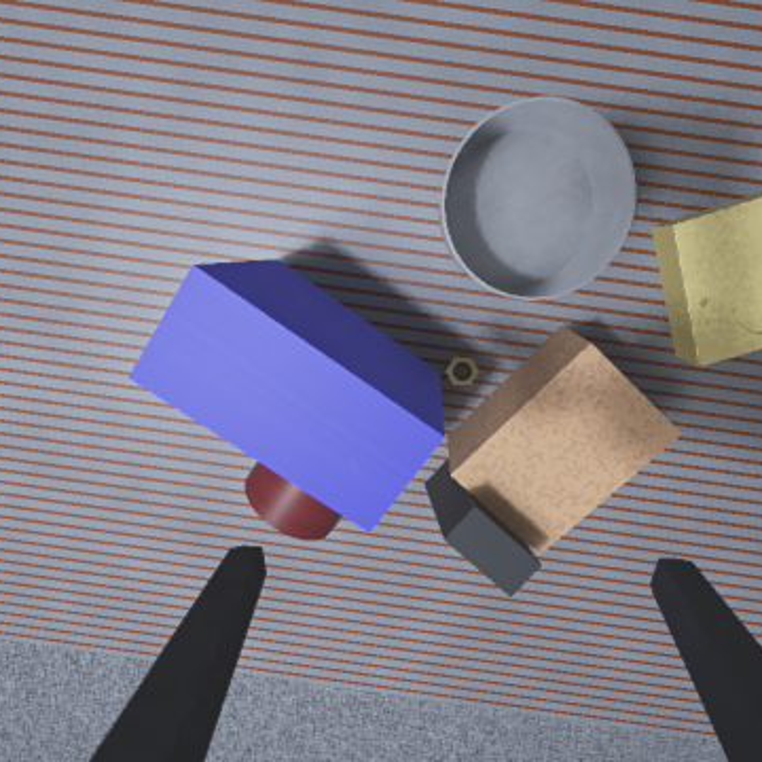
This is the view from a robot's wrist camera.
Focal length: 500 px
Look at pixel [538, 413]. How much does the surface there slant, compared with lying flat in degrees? 1 degree
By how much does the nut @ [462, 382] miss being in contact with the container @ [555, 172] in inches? 1.8 inches
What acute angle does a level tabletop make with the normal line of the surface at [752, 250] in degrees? 90 degrees
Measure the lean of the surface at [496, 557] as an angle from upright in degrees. 79 degrees
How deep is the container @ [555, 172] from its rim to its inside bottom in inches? 2.4 inches
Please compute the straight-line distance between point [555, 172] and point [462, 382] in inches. 5.6 inches
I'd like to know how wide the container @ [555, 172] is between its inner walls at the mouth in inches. 3.7 inches
